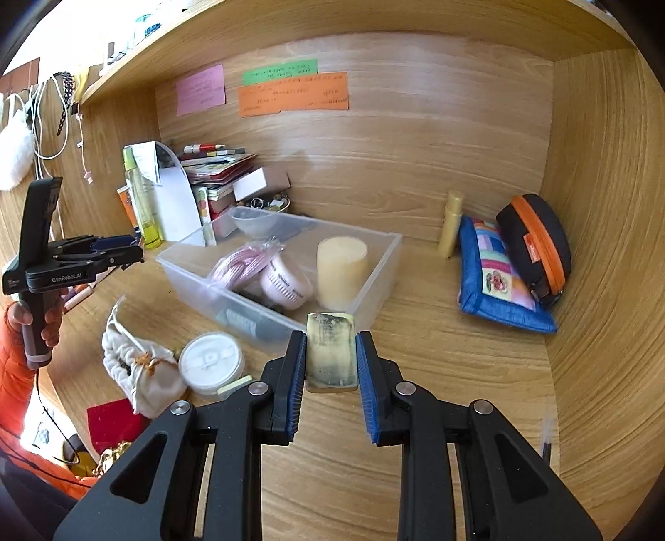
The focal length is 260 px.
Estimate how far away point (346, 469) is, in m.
0.157
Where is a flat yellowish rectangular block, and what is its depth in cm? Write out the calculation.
Pixel: (331, 352)
Edge pixels: (332, 312), (332, 393)
Span in pixels = 393 - 312 = 81 px
Physical span ≈ 3.9 cm
Depth = focal length × physical span / span in pixels = 260 × 3.9 / 81 = 12.5 cm
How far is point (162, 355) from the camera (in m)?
0.182
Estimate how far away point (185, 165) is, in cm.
39.1
